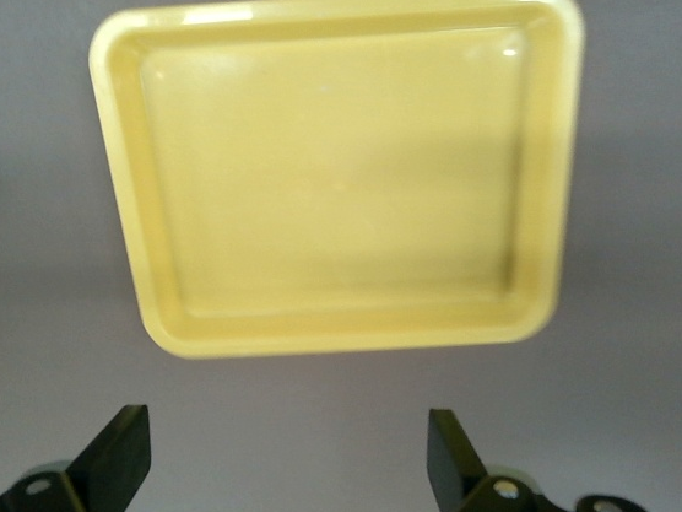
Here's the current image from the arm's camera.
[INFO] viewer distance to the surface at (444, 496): 13.1 cm
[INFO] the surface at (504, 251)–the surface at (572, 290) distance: 7.1 cm
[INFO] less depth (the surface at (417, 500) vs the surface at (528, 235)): the surface at (528, 235)
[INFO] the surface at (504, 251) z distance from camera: 39.8 cm
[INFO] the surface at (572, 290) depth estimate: 41.2 cm
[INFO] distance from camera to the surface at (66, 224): 38.3 cm
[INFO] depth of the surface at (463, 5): 31.2 cm
